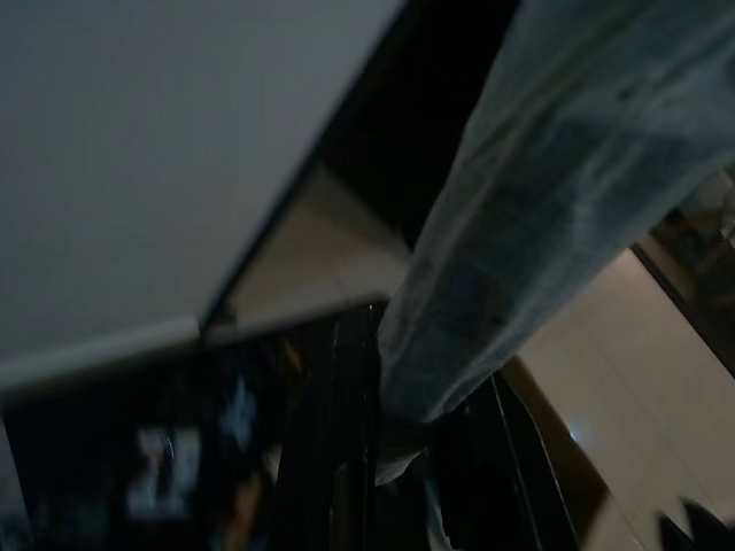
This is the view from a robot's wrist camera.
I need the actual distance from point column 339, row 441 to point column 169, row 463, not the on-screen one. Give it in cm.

55.9

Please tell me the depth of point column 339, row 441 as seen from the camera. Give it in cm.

6.3

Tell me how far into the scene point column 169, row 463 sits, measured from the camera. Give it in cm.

53.5

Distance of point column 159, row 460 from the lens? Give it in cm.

53.1

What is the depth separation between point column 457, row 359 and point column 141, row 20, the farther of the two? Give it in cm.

15.3

